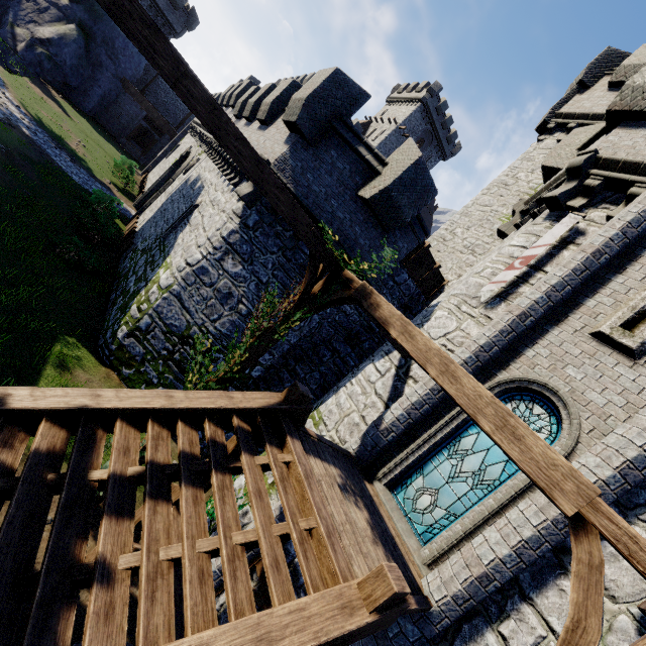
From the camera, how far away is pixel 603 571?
8.03ft

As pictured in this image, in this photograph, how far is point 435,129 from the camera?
167 feet

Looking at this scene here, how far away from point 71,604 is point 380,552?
403 cm

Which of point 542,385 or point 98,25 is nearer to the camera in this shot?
point 542,385

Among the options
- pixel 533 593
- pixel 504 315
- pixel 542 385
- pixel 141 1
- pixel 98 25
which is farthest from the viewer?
pixel 141 1

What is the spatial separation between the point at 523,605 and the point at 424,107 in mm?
58510

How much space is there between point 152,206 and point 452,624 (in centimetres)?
2392

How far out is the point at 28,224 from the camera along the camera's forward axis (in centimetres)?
1310

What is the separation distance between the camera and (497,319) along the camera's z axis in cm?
722

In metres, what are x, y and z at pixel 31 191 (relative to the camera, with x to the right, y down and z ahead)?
(-13.55, -6.13, 15.03)

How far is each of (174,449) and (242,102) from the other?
658 inches

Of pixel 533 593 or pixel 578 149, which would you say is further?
pixel 578 149

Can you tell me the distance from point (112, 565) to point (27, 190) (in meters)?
18.5

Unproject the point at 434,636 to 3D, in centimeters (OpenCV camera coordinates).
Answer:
(181, 509, 525)

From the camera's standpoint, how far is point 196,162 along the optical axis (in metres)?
20.4

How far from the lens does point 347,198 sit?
9.52 metres

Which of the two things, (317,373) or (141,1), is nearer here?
(317,373)

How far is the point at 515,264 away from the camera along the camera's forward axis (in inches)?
315

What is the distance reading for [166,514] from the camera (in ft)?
12.0

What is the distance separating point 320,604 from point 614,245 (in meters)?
8.30

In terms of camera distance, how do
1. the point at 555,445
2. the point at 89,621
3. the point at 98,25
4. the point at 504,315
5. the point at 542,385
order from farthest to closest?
the point at 98,25 → the point at 504,315 → the point at 542,385 → the point at 555,445 → the point at 89,621

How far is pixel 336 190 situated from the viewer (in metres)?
9.55

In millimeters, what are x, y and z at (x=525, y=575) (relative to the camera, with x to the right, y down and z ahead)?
(3245, 4055, 5180)
